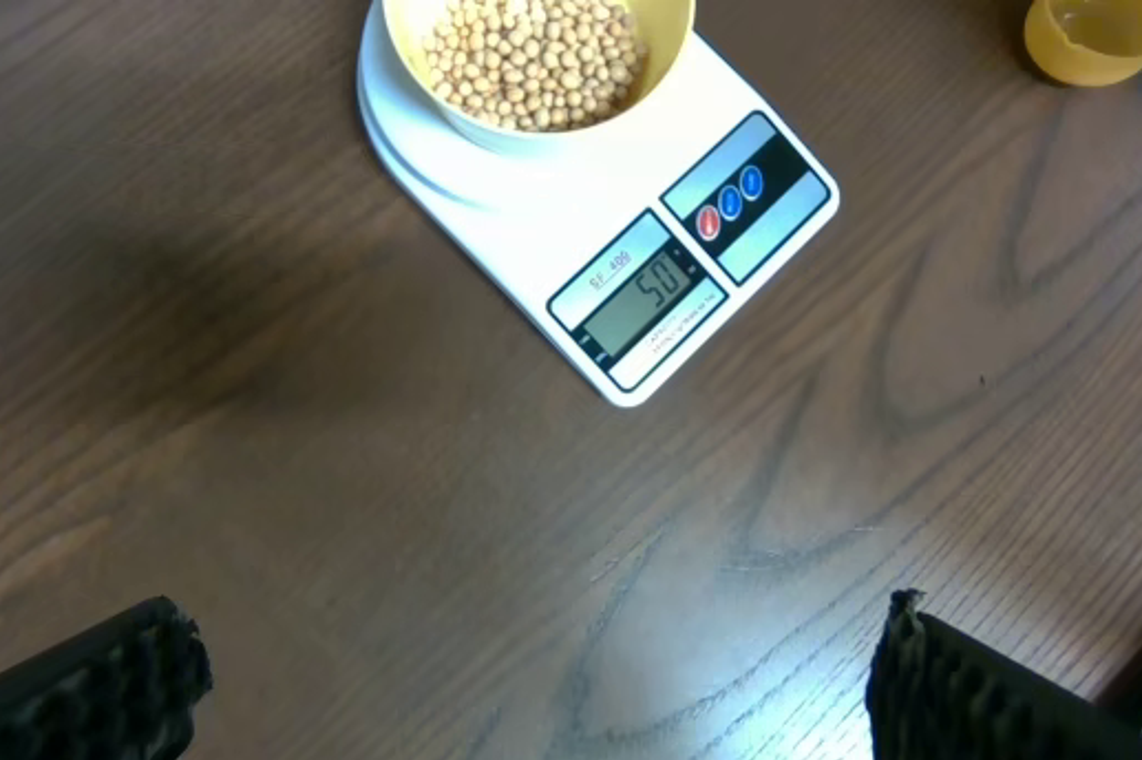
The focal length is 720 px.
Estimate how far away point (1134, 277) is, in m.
0.362
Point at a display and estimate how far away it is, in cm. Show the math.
Location: (657, 286)
Edges: (598, 343), (676, 268)
Apparent span = √((676 − 598)² + (343 − 268)²) = 108 px
Actual span ≈ 5.0 cm
Distance = focal length × actual span / apparent span = 720 × 5.0 / 108 = 33.3 cm
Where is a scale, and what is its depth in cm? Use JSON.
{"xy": [632, 235], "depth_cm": 32.7}
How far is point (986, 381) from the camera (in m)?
0.350
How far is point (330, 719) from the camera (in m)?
0.313
